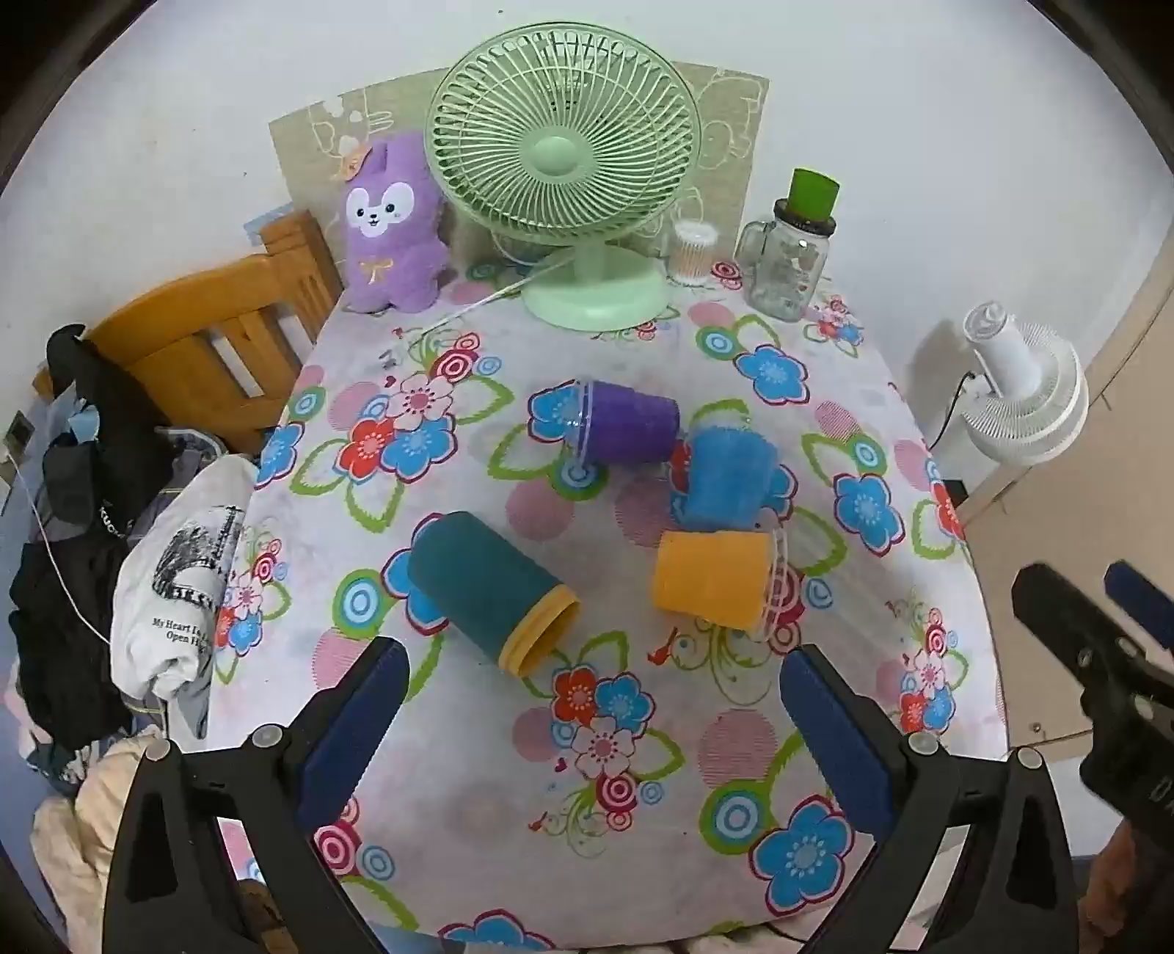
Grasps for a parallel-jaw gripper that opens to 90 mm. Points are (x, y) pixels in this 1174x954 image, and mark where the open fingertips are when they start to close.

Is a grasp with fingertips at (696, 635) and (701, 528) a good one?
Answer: Yes

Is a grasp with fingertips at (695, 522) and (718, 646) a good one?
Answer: Yes

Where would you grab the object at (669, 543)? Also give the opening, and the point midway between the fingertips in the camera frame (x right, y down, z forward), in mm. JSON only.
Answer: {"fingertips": [[700, 632], [715, 528]], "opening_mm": 75, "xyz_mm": [77, 44, 288]}

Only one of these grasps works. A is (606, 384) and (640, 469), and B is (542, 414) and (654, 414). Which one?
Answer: A

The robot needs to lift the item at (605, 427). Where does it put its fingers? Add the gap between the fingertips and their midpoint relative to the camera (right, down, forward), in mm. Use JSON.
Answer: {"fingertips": [[572, 425], [684, 426]], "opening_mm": 89, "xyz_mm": [29, -68, 348]}

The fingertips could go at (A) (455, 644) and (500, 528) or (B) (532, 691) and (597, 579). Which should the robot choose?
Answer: A

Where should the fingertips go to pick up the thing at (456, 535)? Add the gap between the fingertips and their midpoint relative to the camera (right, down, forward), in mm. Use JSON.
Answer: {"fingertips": [[445, 638], [529, 545]], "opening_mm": 87, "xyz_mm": [-70, 53, 295]}

